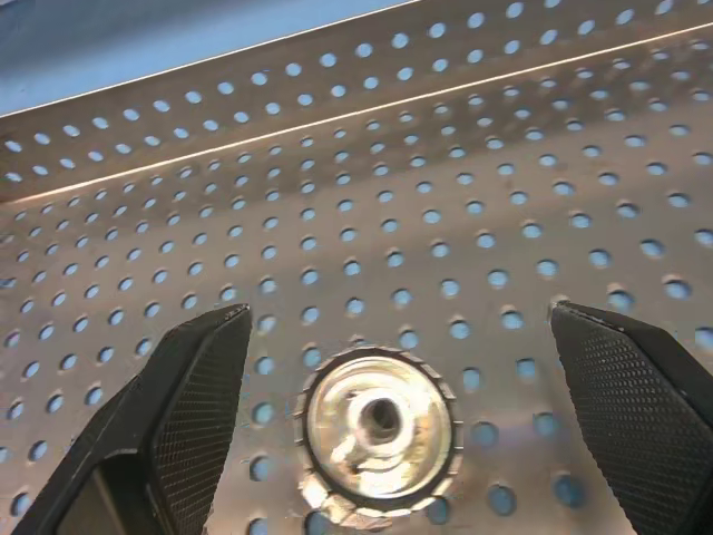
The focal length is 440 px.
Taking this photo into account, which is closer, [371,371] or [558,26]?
[371,371]

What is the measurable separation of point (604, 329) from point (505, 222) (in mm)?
101

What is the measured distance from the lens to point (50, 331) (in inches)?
7.50

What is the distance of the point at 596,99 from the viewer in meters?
0.197

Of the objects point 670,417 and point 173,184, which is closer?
point 670,417

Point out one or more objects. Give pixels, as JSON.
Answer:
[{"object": "roller", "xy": [378, 428]}]

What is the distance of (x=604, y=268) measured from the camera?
0.512 ft

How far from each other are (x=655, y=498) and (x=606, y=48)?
21.4 centimetres

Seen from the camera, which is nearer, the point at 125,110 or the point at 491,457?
the point at 491,457

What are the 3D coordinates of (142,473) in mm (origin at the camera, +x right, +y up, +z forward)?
(-28, -27, 58)

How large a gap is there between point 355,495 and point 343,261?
3.50 inches

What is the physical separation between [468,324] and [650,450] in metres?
0.084

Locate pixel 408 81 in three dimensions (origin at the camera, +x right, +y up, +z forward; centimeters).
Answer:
(2.9, 9.2, 21.7)

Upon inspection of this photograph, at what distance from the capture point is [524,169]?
0.186 m

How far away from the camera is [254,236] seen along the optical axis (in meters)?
0.197

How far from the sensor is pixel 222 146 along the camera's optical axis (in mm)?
234

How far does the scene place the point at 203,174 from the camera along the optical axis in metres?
0.225

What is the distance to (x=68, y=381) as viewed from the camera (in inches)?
6.79
